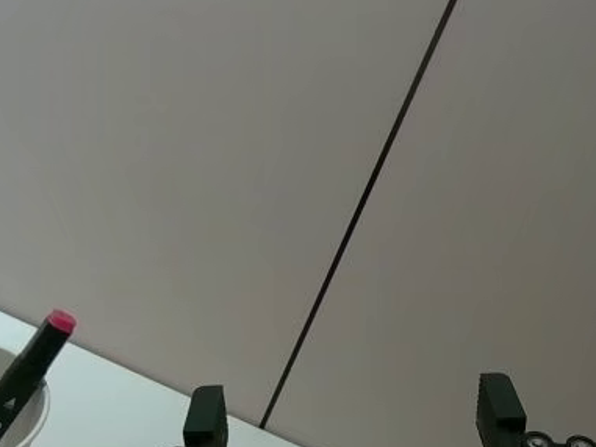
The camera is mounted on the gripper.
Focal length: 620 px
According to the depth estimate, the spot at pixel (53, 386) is 46.4 centimeters from the camera.
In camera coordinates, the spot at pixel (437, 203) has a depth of 39.3 centimeters.
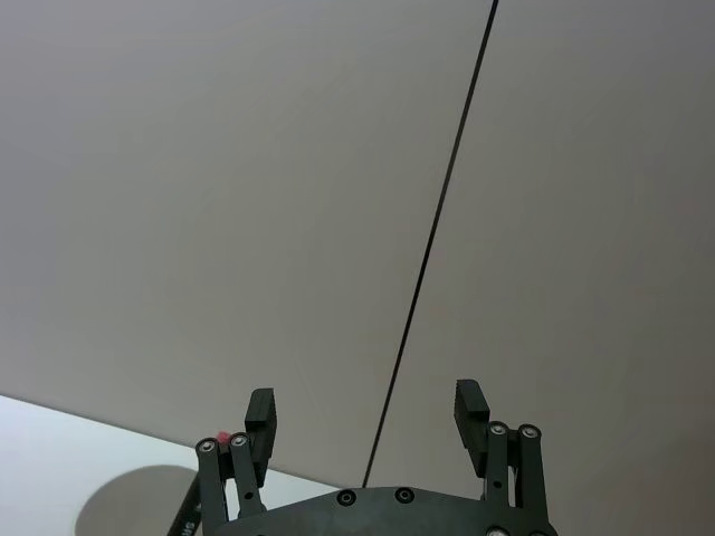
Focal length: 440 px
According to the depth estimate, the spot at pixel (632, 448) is 41.7 centimeters from the camera.
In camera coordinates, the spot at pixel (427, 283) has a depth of 40.6 centimeters.
